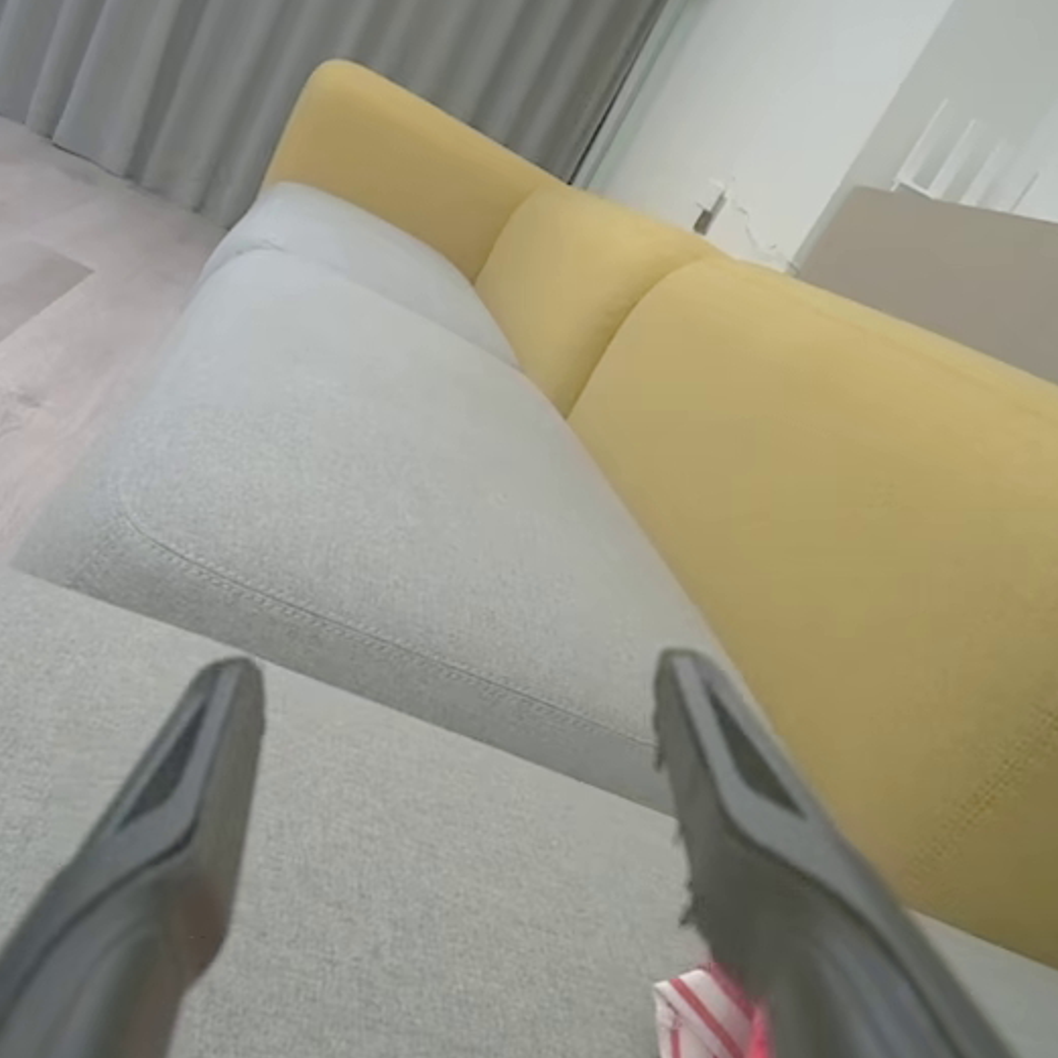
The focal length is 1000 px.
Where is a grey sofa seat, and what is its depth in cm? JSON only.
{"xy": [338, 502], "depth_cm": 67.5}
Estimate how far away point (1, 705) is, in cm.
32.1
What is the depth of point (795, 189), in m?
1.946
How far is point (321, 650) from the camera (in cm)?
58.7
